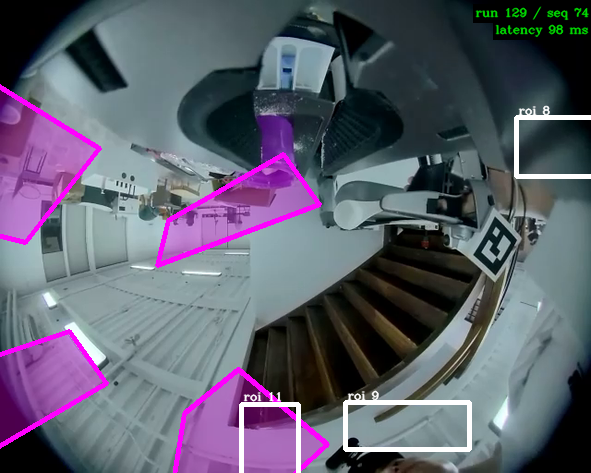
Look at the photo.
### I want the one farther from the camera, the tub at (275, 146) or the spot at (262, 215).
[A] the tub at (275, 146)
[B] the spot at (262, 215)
B

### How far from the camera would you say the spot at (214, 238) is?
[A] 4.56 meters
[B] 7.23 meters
A

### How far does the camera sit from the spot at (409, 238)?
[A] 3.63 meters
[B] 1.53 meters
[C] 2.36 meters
B

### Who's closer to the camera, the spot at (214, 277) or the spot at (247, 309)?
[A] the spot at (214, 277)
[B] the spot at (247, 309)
B

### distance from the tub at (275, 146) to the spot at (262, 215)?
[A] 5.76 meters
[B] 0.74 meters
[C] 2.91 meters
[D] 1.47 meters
D

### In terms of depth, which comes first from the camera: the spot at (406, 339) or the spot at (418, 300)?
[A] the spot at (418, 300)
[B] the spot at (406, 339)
B

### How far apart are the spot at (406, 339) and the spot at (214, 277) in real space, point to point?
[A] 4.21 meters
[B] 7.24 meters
A

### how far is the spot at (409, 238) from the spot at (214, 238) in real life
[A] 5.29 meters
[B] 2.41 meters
A

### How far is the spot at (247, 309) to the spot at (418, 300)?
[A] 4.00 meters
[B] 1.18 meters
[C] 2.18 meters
C

